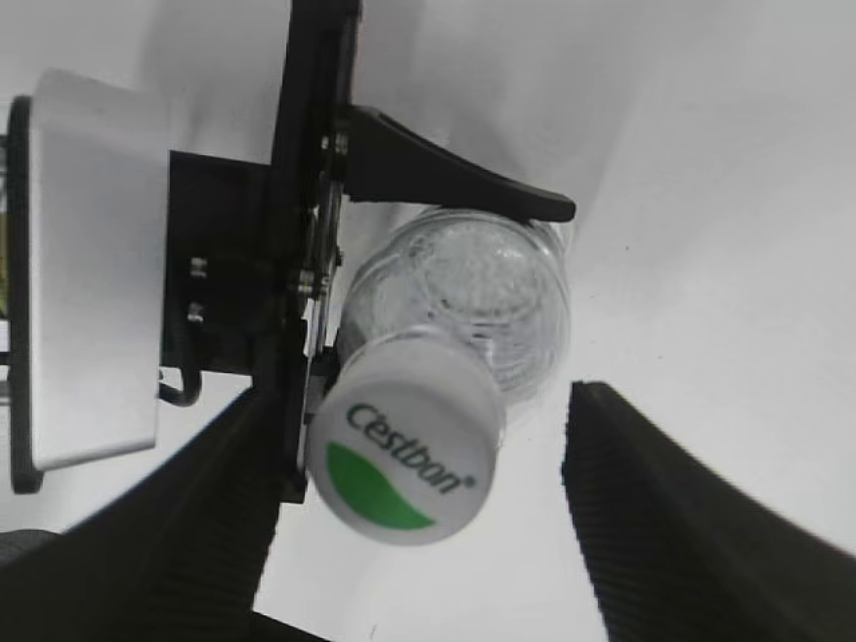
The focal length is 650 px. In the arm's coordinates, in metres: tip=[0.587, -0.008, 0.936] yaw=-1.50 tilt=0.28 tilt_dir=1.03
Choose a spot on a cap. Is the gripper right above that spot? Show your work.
Cap: pixel (404, 459)
Going straight down, the gripper lands at: (425, 434)
Error right in the picture ~ 0.001 m
Error up in the picture ~ 0.007 m (as if seen from straight overhead; perspective puts the point's pixel below the landing spot)
Picture right, in the arm's axes = (cos(yaw), sin(yaw)) = (cos(-1.50), sin(-1.50)) = (0.071, -0.997)
Picture up, in the arm's axes = (-sin(yaw), cos(yaw)) = (0.997, 0.071)
Move = error right * picture right + error up * picture up = 0.001 * (0.071, -0.997) + 0.007 * (0.997, 0.071) = (0.007, -0.001) m
Goal = tip + move = (0.587, -0.008) + (0.007, -0.001) = (0.594, -0.009) m
Length of the move = sqrt(0.007**2 + (-0.001)**2) = 0.007 m
Lined up (within 0.02 m)? 0.007 < 0.02, so yes
